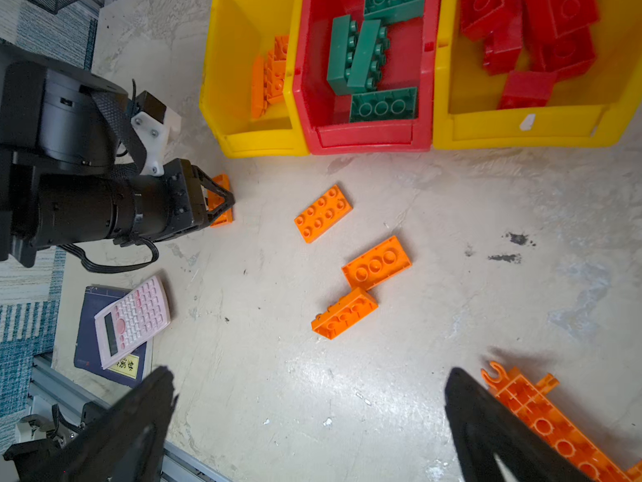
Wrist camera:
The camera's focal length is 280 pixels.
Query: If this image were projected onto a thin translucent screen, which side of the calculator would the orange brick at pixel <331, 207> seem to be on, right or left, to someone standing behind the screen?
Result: left
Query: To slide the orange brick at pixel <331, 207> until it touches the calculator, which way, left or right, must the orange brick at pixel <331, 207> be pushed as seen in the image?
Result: left
